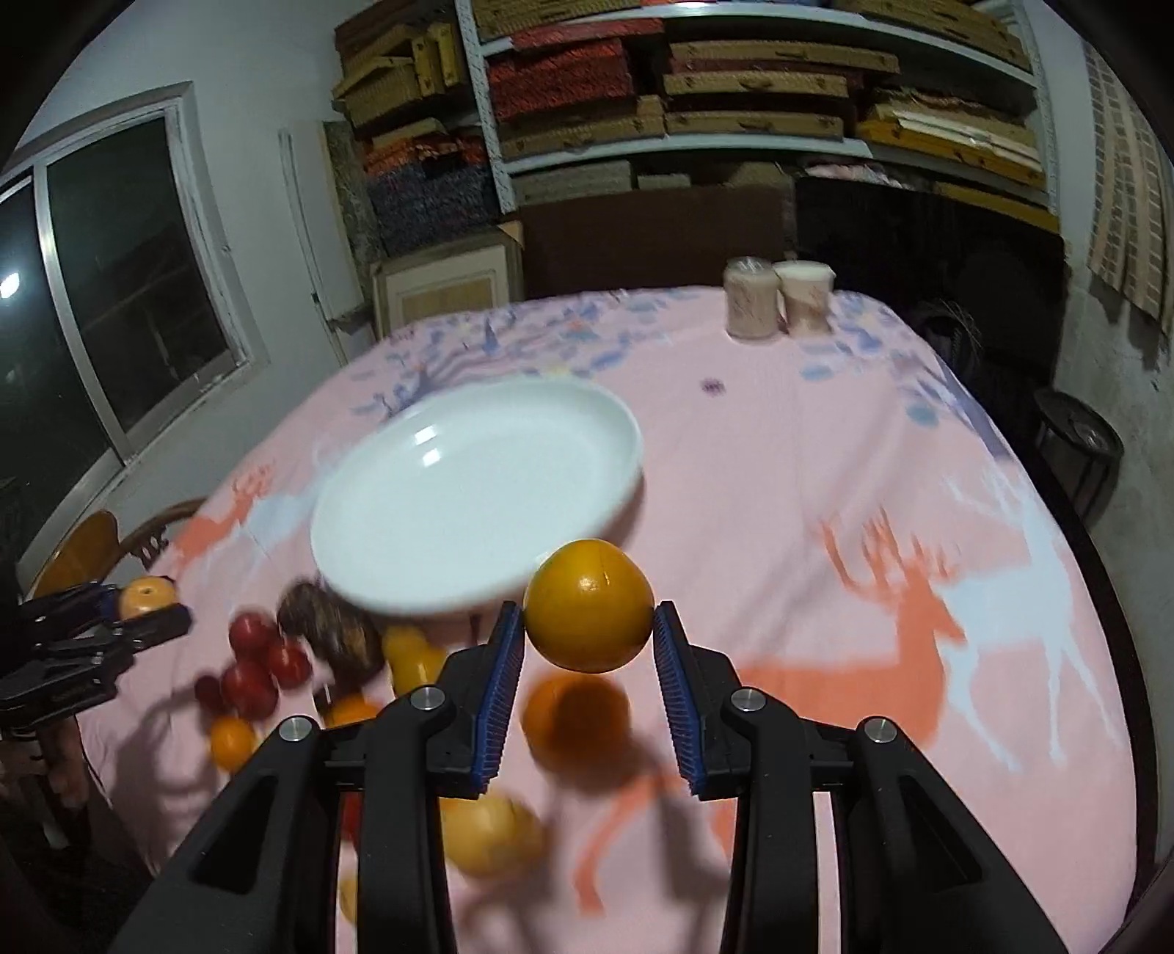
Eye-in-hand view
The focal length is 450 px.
farthest of the pink cloth at <792, 459> and the orange at <588, 601> - the pink cloth
the orange at <588, 601> width across - 0.033 metres
the white plate at <450, 505> range from camera - 0.335 metres
the yellow fruit at <417, 667> depth from viewpoint - 0.198 metres
